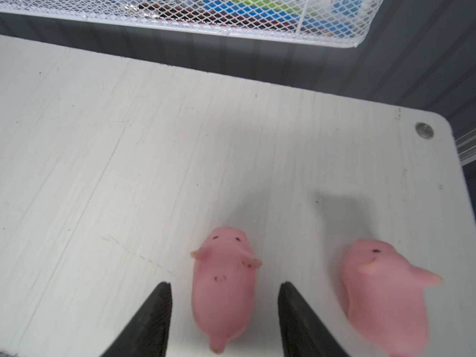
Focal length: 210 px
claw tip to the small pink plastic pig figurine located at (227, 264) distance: 1.1 cm.
